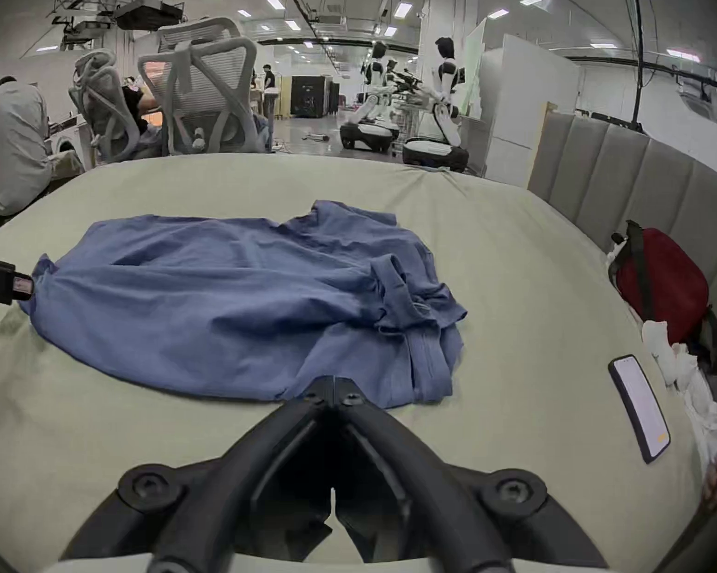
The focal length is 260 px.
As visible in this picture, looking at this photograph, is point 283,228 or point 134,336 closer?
point 134,336

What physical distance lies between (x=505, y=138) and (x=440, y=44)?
48.29 inches

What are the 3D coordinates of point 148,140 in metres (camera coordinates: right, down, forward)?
(-1.277, -0.877, 1.086)

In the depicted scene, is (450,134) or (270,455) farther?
(450,134)

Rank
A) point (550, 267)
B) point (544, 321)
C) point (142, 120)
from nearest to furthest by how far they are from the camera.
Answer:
point (544, 321)
point (550, 267)
point (142, 120)

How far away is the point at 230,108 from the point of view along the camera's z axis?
2.686ft

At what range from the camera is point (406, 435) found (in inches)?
2.84

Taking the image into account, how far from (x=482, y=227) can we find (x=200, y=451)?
562 mm

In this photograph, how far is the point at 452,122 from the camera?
232.3 centimetres

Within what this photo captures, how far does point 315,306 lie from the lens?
24.1 centimetres

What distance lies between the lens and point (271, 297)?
0.817 ft

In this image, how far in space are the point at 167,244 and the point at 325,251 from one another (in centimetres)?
23.7

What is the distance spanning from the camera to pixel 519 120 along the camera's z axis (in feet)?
6.893

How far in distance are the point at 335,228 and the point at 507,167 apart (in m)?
2.981

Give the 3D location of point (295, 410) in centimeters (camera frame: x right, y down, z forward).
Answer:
(-2.1, 4.3, 8.4)

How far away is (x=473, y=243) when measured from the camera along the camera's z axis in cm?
44.0

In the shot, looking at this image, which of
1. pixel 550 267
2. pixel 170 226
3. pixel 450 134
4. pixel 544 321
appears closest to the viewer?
pixel 544 321

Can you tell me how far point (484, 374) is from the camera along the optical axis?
23.4 cm

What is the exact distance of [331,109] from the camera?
5850 millimetres

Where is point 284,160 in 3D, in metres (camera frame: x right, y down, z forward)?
(-0.233, -0.400, 0.749)

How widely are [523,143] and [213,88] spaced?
116.47 inches

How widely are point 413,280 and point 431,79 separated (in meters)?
2.862
